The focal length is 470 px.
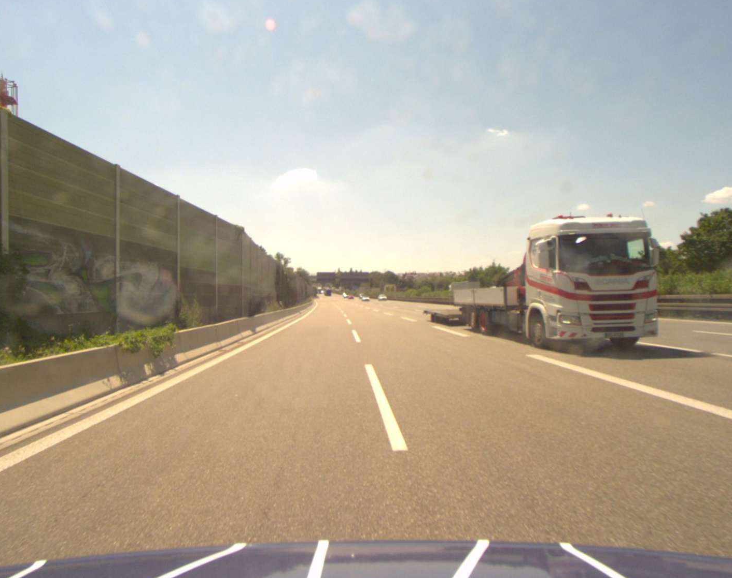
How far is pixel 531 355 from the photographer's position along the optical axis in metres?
13.0

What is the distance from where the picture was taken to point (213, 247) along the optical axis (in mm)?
19995

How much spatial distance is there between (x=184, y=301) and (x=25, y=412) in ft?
37.3

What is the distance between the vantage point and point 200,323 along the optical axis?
17338 mm

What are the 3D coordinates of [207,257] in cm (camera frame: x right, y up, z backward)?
(-678, 130, -1937)

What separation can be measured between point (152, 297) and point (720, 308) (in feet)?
76.1

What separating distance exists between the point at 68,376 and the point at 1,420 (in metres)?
1.53

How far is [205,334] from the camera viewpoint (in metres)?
14.2

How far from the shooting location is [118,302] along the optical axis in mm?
12521

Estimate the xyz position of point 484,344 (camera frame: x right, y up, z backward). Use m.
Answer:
(3.74, -1.83, -15.77)

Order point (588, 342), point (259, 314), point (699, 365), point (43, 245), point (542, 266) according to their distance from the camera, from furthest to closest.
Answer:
point (259, 314)
point (542, 266)
point (588, 342)
point (699, 365)
point (43, 245)

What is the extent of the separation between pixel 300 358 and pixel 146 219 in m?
6.55

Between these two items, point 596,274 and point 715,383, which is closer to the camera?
point 715,383

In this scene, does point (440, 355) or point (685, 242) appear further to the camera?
point (685, 242)

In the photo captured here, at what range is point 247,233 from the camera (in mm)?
26435

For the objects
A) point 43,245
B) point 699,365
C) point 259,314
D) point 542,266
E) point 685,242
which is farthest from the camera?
point 685,242

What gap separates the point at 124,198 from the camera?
42.4 feet

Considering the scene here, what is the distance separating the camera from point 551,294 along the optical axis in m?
14.2

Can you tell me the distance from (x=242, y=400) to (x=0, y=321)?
16.4 feet

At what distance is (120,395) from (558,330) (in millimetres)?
11682

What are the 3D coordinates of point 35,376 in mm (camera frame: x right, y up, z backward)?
(-4706, -1245, -6218)

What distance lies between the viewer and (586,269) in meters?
14.6
